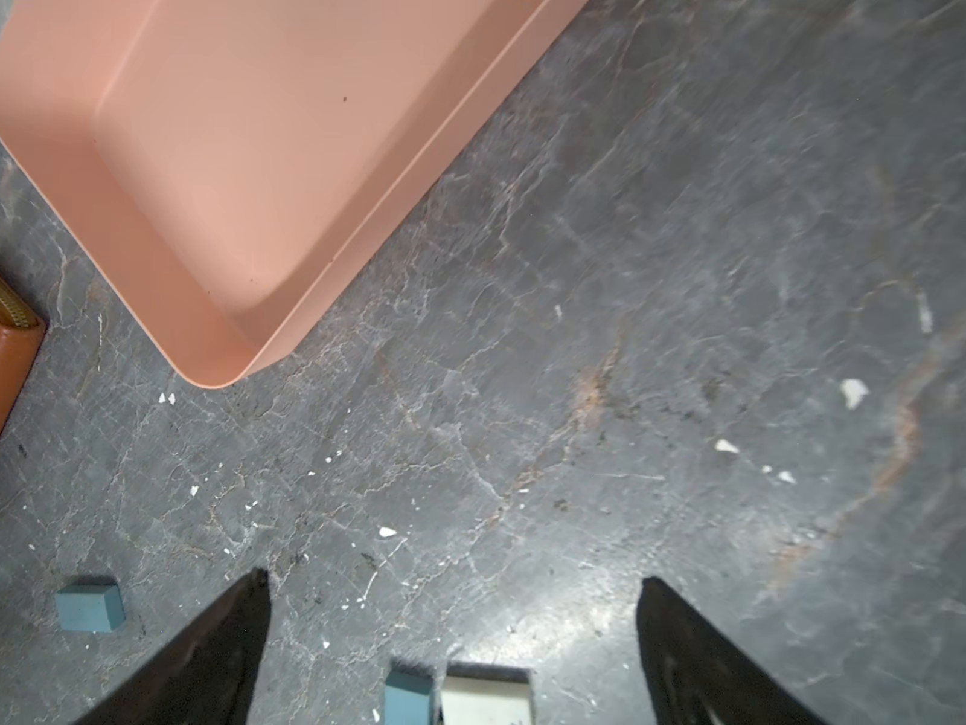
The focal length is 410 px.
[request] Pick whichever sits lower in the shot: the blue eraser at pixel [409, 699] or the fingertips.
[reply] In the shot, the blue eraser at pixel [409, 699] appears lower than the fingertips.
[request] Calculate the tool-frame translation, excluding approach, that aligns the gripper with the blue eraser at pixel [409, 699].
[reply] It's 27 millimetres left and 156 millimetres down.
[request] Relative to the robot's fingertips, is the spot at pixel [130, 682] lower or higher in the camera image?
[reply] In the camera image, the spot at pixel [130, 682] appears lower than the robot's fingertips.
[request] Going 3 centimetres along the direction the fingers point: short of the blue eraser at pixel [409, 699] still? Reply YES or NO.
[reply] YES
